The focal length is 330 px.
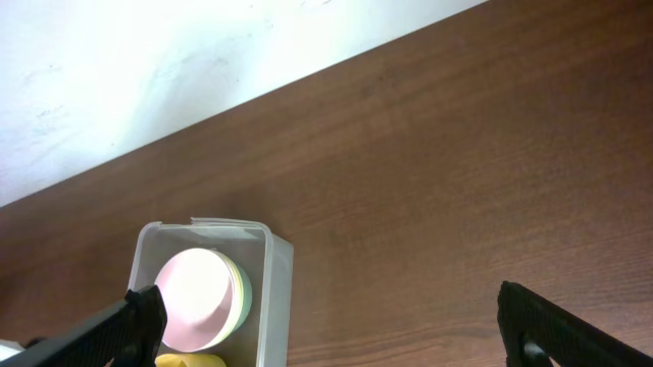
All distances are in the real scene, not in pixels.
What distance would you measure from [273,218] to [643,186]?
43.8 cm

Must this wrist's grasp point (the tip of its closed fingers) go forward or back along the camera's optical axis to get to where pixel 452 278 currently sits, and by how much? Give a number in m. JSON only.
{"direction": "forward", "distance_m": 0.290}

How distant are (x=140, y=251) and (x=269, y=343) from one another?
0.653 ft

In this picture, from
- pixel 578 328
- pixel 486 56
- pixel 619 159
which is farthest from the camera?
pixel 486 56

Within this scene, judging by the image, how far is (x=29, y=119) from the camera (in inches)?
19.39

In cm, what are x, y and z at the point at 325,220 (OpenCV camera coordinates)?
(0.3, 5.3, 45.4)

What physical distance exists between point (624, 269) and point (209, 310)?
479mm

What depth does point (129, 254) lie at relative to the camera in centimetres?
54.1

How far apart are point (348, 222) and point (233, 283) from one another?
16.4 cm

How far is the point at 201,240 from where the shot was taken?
48.2cm

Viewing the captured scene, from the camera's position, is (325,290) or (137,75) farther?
(137,75)

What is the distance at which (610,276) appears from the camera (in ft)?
1.117

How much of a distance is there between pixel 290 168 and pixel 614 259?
39.9 centimetres

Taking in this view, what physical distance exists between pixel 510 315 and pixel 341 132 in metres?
0.415

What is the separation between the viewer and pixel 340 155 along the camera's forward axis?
477mm

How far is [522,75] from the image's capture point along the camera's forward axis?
430 mm

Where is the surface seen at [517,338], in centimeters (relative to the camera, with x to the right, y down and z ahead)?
(5.0, 4.1, 8.5)

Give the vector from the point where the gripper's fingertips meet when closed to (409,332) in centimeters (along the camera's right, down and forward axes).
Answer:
(10.0, 14.0, 28.7)

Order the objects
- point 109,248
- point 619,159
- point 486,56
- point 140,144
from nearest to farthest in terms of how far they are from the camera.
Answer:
point 619,159, point 486,56, point 109,248, point 140,144

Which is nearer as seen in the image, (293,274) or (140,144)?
(293,274)

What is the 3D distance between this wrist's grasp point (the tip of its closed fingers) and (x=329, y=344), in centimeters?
35.2

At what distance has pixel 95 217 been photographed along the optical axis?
58.9 centimetres

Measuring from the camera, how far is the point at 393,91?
0.482 m

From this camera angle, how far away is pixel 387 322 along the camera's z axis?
0.393 metres

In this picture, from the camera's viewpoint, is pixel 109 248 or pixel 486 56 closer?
pixel 486 56

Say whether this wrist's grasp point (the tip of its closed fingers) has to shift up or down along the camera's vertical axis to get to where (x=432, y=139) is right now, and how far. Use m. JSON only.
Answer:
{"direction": "up", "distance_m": 0.092}

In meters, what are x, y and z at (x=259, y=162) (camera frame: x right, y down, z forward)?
(-0.099, -0.030, 0.516)
